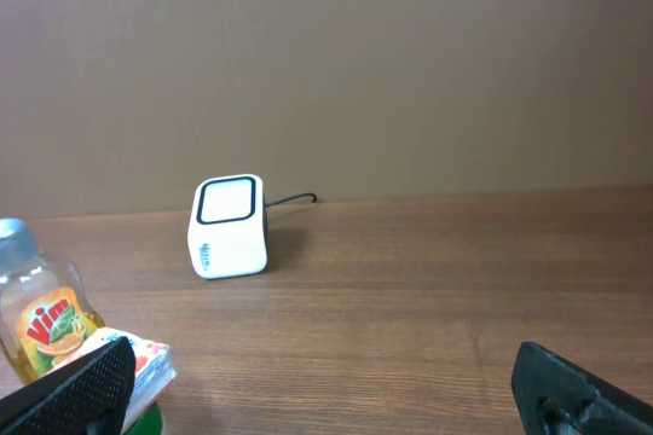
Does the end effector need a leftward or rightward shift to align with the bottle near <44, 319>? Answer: Left.
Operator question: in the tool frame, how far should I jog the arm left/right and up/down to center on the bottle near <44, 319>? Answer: It's 200 millimetres left and 111 millimetres down in the gripper's frame.
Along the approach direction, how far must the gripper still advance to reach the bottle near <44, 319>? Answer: I'd say 148 millimetres.
